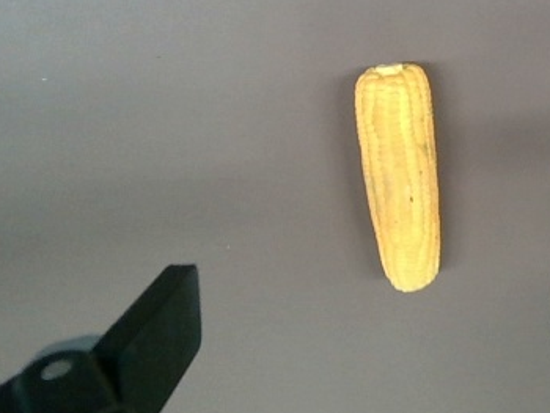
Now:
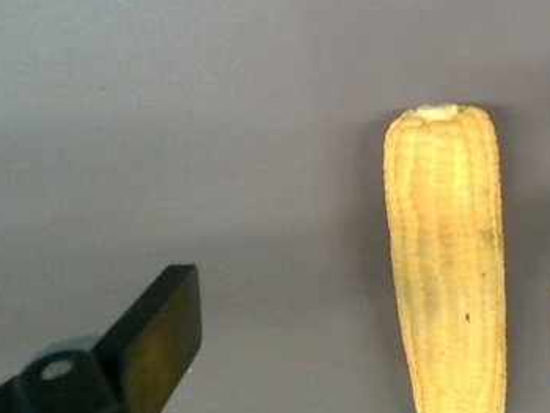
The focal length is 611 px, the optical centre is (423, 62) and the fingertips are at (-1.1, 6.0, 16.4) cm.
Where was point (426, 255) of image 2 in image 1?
[383, 161]
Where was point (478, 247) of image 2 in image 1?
[417, 155]
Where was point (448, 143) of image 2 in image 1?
[396, 89]
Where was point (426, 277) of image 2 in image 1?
[384, 174]
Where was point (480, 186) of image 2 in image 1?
[417, 116]
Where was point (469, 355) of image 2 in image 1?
[413, 223]
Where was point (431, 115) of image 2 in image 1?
[385, 71]
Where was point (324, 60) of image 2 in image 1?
[312, 34]
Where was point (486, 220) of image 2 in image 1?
[422, 138]
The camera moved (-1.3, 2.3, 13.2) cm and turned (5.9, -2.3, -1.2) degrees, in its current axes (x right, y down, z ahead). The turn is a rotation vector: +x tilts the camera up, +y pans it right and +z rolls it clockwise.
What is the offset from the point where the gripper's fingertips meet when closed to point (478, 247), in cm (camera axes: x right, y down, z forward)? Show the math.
Same point in image 1: (417, 155)
Lens distortion: small
With the camera's turn undone = (417, 155) rotated by (-5.9, 2.3, 1.2) degrees = (439, 221)
Parallax in x = 439 − 478 = -39 px
Pixels from centre = 439 − 423 = 16 px
Depth = (focal length × move right − pixels from centre × move ahead) ÷ parallax = (611 × (-1.3) − 16 × 13.2) ÷ (-39) = (-794.3 − 211.2) ÷ (-39) = -1005.5 ÷ (-39) = 25.8 cm
Right of the camera = (x − centre x) × depth ÷ focal length = (478 − 423) × 25.8 ÷ 611 = 2.3 cm
Down from the camera = (y − centre y) × depth ÷ focal length = (247 − 62) × 25.8 ÷ 611 = 7.8 cm
Offset = (right, down, depth) − fingertips = (2.3, 7.8, 25.8) − (-1.1, 6.0, 16.4) = (3.4, 1.8, 9.4) cm
Is that point where the fingertips would close? no
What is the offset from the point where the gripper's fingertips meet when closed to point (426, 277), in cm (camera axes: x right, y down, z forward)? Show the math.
Same point in image 1: (384, 174)
Lens distortion: small
With the camera's turn undone = (384, 174) rotated by (-5.9, 2.3, 1.2) degrees = (405, 240)
Parallax in y = 240 − 277 = -37 px
Pixels from centre = 240 − 62 = 178 px
Depth = (focal length × move down − pixels from centre × move ahead) ÷ parallax = (611 × 2.3 − 178 × 13.2) ÷ (-37) = (1405.3 − 2349.6) ÷ (-37) = -944.3 ÷ (-37) = 25.5 cm
Right of the camera = (x − centre x) × depth ÷ focal length = (426 − 423) × 25.5 ÷ 611 = 0.1 cm
Down from the camera = (y − centre y) × depth ÷ focal length = (277 − 62) × 25.5 ÷ 611 = 9.0 cm
Offset = (right, down, depth) − fingertips = (0.1, 9.0, 25.5) − (-1.1, 6.0, 16.4) = (1.2, 3.0, 9.1) cm
Is that point where the fingertips would close? no
